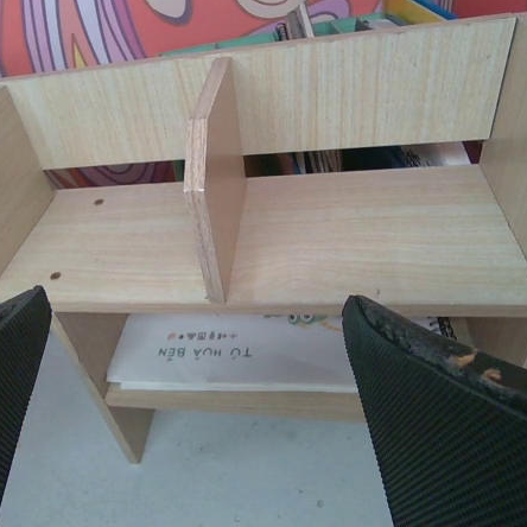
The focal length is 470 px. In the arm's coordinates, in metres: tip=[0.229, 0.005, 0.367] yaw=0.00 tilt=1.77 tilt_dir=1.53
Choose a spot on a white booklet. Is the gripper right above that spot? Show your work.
White booklet: pixel (184, 351)
Spot straight below the gripper: (242, 474)
Gap right in the image: about -0.056 m
Gap up in the image: about 0.164 m
Image right, in the arm's axes = (cos(yaw), sin(yaw)) = (cos(0.00), sin(0.00)) = (1.000, 0.000)
Image up, in the arm's axes = (-sin(yaw), cos(yaw)) = (0.000, 1.000)
Move = gap right * image right + gap up * image up = -0.056 * (1.000, 0.000) + 0.164 * (0.000, 1.000) = (-0.056, 0.164) m
Goal = tip + move = (0.229, 0.005) + (-0.056, 0.164) = (0.173, 0.169) m
Distance to move = sqrt((-0.056)^2 + 0.164^2) = 0.173 m
Lined up (within 0.02 m)? 0.173 >= 0.02, so no
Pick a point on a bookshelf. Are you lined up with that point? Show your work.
Bookshelf: pixel (448, 241)
Spot straight below the gripper: (242, 474)
Gap right in the image: about 0.145 m
Gap up in the image: about 0.138 m
Image right, in the arm's axes = (cos(yaw), sin(yaw)) = (cos(0.00), sin(0.00)) = (1.000, 0.000)
Image up, in the arm's axes = (-sin(yaw), cos(yaw)) = (0.000, 1.000)
Move = gap right * image right + gap up * image up = 0.145 * (1.000, 0.000) + 0.138 * (0.000, 1.000) = (0.145, 0.138) m
Goal = tip + move = (0.229, 0.005) + (0.145, 0.138) = (0.374, 0.143) m
Distance to move = sqrt(0.145^2 + 0.138^2) = 0.200 m
Lined up (within 0.02 m)? 0.200 >= 0.02, so no
